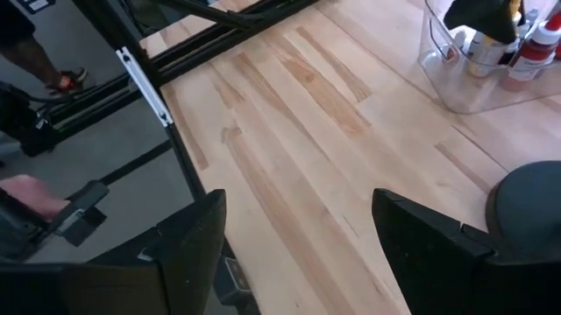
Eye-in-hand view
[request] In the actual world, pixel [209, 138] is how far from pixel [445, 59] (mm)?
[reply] 420 mm
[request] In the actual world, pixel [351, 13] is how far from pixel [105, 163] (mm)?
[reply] 1608 mm
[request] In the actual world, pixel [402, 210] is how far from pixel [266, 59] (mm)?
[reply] 521 mm
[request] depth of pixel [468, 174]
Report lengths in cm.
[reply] 37.6 cm
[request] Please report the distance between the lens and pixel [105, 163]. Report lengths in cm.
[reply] 164.9 cm
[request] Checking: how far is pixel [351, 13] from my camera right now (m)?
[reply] 0.584 m
